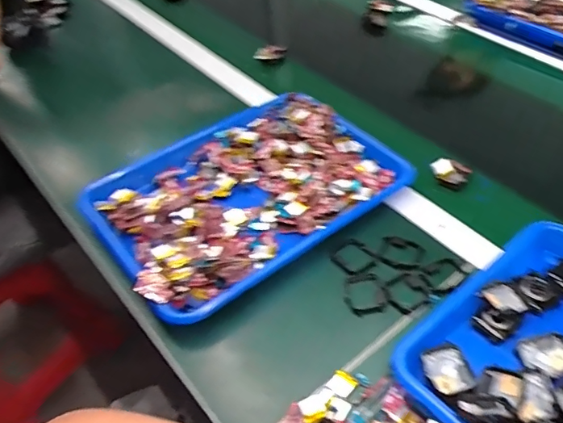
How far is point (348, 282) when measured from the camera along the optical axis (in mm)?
499

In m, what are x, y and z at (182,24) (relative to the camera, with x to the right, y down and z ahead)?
(-0.216, -0.420, 1.187)

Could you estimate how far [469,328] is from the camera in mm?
424

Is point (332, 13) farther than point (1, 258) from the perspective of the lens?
Yes

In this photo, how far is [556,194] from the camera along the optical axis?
1592 mm

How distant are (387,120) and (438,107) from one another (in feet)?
0.64

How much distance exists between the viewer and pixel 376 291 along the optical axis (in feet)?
1.59

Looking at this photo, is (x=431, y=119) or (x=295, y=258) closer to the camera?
(x=295, y=258)

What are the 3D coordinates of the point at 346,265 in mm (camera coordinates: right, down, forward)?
(71, 58, 521)

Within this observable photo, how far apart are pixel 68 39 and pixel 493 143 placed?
1.32 metres

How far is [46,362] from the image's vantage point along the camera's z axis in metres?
1.37

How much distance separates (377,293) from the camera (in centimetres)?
48.5

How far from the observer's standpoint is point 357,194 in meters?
0.56

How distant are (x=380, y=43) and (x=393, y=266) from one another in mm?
1296

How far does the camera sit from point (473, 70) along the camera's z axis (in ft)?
5.07

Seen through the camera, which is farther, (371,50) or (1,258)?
(371,50)

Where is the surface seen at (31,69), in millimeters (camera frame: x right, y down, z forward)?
(-470, -268, 1031)

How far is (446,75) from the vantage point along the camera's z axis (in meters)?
1.61

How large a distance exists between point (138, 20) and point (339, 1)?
679 mm

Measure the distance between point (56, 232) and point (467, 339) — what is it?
3.073ft

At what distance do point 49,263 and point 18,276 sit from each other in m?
0.06

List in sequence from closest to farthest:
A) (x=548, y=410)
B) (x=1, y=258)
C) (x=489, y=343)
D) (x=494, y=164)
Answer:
(x=548, y=410) → (x=489, y=343) → (x=1, y=258) → (x=494, y=164)

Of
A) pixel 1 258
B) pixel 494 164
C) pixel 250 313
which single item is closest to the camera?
pixel 250 313
